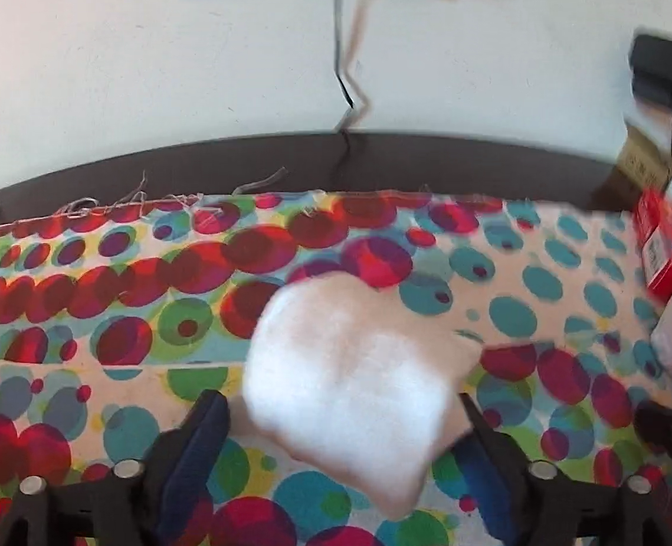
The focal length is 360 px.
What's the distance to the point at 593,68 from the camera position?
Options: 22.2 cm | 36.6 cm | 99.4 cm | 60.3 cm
22.2 cm

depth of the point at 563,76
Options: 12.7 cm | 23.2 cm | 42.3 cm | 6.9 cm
23.2 cm

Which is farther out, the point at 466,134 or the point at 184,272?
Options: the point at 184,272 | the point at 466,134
the point at 466,134

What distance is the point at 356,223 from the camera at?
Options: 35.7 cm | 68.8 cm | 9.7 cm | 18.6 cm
18.6 cm

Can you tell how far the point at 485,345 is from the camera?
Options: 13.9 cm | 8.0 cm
13.9 cm

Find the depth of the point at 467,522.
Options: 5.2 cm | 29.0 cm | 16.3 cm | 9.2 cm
9.2 cm

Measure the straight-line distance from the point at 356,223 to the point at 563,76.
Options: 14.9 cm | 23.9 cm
23.9 cm

